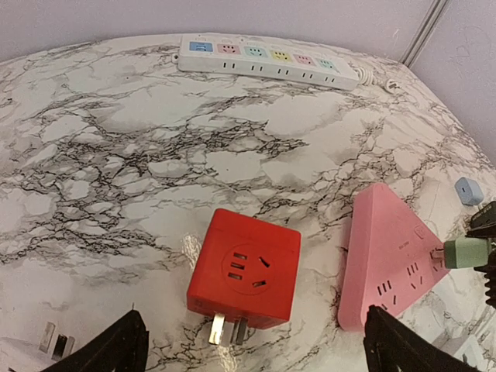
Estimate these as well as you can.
Given the red cube adapter, is the pink triangular socket block located at (391, 270) left or right of it in the image? Format: JSON
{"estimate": "right"}
If the robot picked up the long power strip, would it need to carry it left or right to reach the pink triangular socket block located at (391, 270)? Format: JSON
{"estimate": "right"}
If the robot picked up the pink triangular socket block located at (391, 270) and set it down at the long power strip, would the object move farther from the camera or closer to the camera? Format: JSON
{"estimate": "farther"}
What depth direction, closer to the camera or farther from it, takes the red cube adapter to the long power strip? Format: JSON
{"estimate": "farther"}
On the screen, which way vertically is the long power strip from the pink triangular socket block located at (391, 270)? Up or down? Format: JSON
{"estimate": "up"}
